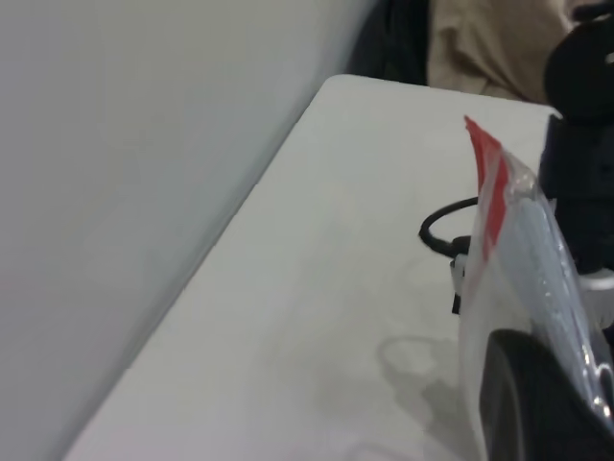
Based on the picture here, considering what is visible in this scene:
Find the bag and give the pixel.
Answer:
(537,279)

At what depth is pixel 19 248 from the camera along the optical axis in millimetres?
356

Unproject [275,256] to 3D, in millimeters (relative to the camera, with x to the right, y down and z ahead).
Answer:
(-35, 18, 548)

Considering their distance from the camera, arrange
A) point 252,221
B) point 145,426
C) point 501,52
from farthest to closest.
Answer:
point 501,52 > point 252,221 > point 145,426

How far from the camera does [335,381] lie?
1.455ft

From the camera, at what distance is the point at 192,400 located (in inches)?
16.80

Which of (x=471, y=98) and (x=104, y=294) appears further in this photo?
(x=471, y=98)

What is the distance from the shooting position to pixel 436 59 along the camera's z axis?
2.878 feet

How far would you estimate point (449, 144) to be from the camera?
27.66 inches

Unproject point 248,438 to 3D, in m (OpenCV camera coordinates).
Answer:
(-0.044, 0.138, 0.407)

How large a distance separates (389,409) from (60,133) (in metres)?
0.289

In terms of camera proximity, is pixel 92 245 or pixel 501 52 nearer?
pixel 92 245

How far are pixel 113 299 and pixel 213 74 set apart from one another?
0.694 feet

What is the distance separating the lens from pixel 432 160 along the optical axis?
0.677 metres

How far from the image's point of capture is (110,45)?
0.387 metres

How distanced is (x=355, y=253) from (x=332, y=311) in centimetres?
7.8

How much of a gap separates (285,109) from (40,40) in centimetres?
36.6

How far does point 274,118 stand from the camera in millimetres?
657

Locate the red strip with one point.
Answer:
(499, 197)
